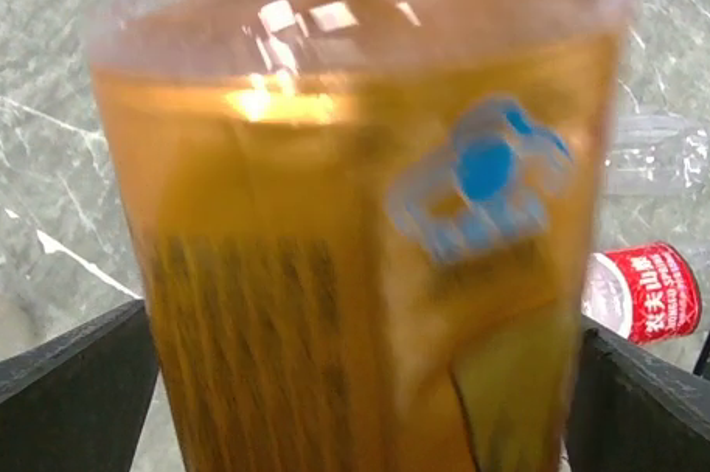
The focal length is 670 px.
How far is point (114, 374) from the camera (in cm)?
12.3
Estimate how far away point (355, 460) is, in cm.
8.1
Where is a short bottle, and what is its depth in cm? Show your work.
Position in the image: (668, 291)
Edge pixels: (658, 242), (674, 336)
Size in the image = √((674 − 658)² + (336 − 242)²) = 95 px
True size ≈ 6.0 cm
Depth = focal length × true size / size in the image = 670 × 6.0 / 95 = 42.3 cm
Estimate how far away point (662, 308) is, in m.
0.415
